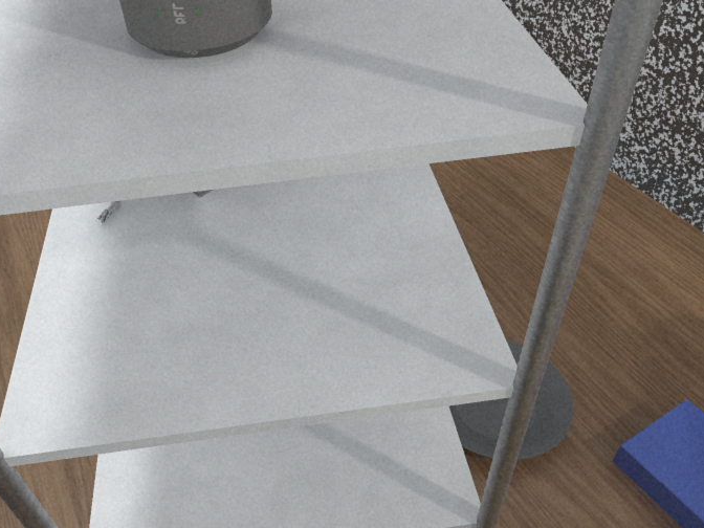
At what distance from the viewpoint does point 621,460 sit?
2.009ft

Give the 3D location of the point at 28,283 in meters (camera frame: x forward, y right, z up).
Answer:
(0.797, -0.402, -0.024)

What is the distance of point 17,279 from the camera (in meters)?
0.803

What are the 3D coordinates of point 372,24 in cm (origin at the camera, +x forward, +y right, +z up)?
(27.9, 0.8, 10.1)

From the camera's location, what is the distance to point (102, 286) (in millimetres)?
374

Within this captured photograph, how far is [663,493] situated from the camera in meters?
0.583

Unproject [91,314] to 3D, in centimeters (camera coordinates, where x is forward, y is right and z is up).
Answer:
(35.9, -14.5, -2.8)

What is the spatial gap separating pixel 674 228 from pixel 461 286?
1.949 ft

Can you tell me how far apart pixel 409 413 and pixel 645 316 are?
39.2 cm

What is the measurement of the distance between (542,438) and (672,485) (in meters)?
0.109

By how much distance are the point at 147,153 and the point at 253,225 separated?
0.197 meters

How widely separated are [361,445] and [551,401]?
0.884 feet

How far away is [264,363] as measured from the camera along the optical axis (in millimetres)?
334

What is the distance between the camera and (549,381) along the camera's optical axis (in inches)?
26.43

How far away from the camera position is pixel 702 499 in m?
0.569

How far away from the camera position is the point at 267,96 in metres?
0.239

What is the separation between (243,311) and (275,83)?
15.1 cm

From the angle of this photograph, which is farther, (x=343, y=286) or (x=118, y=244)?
(x=118, y=244)

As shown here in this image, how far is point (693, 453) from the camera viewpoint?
599mm
